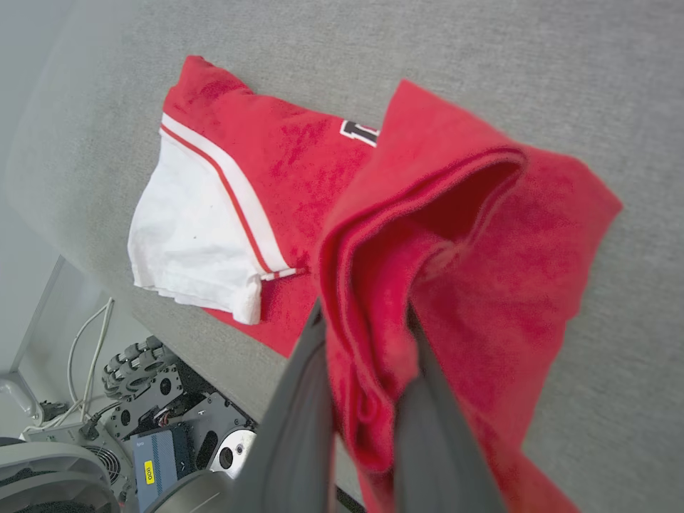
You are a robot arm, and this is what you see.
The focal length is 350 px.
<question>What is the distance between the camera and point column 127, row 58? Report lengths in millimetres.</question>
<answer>377 millimetres</answer>
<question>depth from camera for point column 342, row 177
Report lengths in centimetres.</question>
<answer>20.1 centimetres</answer>
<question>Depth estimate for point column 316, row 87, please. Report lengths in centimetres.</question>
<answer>23.8 centimetres</answer>
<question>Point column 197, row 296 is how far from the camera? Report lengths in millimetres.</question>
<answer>248 millimetres</answer>
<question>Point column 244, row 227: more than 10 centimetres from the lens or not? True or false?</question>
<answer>true</answer>
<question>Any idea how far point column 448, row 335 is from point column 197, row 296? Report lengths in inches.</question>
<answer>6.8 inches</answer>
